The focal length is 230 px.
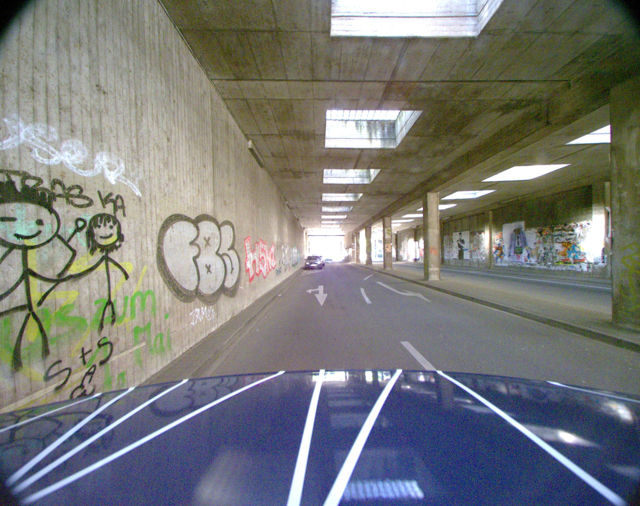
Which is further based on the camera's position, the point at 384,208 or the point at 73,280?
the point at 384,208

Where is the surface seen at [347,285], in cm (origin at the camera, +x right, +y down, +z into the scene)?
(140, 166, 1142)

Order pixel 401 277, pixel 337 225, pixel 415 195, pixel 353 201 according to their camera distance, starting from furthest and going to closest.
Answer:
pixel 337 225 > pixel 353 201 > pixel 401 277 > pixel 415 195

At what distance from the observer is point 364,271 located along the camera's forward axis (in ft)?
63.2

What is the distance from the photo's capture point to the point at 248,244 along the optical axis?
6751 mm

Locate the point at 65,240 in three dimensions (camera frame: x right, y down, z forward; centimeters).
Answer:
(-213, -10, 193)

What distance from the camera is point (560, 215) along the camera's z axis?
12501 millimetres

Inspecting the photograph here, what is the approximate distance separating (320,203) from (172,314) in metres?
12.4

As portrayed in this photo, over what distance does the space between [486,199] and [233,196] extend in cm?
1611

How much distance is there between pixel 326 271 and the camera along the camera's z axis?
20373 mm

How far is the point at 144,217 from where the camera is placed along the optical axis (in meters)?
2.81

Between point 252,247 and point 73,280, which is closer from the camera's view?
point 73,280

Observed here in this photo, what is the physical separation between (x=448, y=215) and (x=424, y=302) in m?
17.9

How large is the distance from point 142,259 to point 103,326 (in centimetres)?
82

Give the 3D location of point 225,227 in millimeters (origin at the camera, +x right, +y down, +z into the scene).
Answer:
(-2123, -560, 5163)

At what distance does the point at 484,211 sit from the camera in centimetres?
1814

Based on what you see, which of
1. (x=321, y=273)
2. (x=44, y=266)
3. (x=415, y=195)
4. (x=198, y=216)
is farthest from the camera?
(x=321, y=273)

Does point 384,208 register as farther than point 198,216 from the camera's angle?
Yes

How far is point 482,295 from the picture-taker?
750 cm

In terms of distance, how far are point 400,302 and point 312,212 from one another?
12.7m

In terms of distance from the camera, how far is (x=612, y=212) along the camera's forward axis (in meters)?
3.78

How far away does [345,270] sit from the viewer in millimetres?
20647

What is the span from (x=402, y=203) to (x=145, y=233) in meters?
13.3
